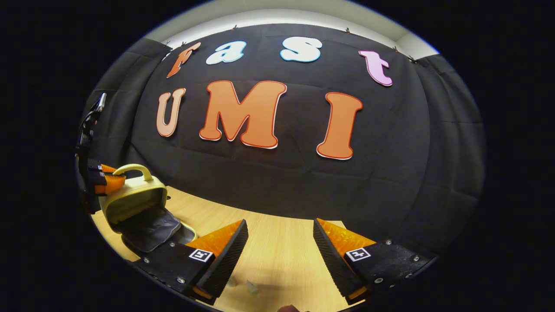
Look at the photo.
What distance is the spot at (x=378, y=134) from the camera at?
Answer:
48.9 centimeters
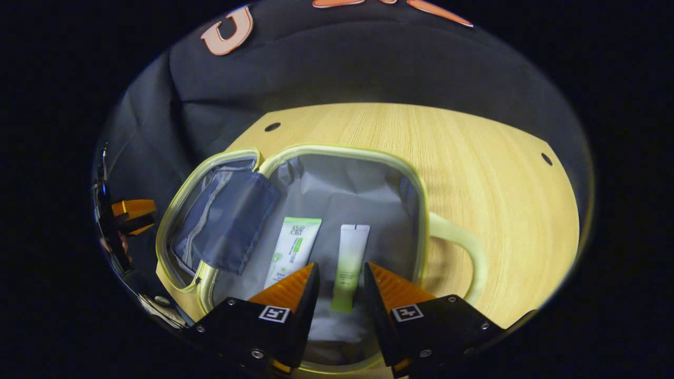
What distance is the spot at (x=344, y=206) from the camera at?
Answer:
23.5 centimeters
